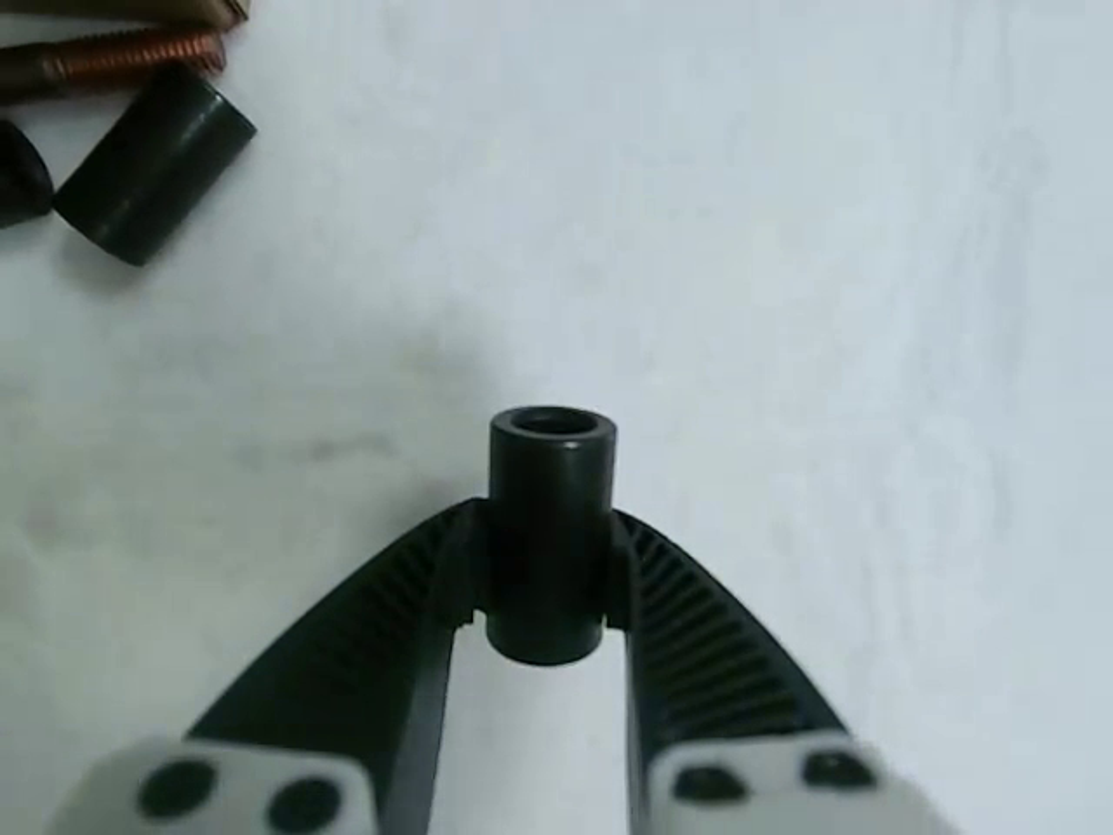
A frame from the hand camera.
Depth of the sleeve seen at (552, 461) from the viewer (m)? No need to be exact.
The sleeve seen at (552, 461) sits about 0.12 m away.

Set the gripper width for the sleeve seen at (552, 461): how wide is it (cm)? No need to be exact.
That'd be about 2 cm.

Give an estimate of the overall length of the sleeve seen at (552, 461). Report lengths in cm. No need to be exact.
4 cm or so.

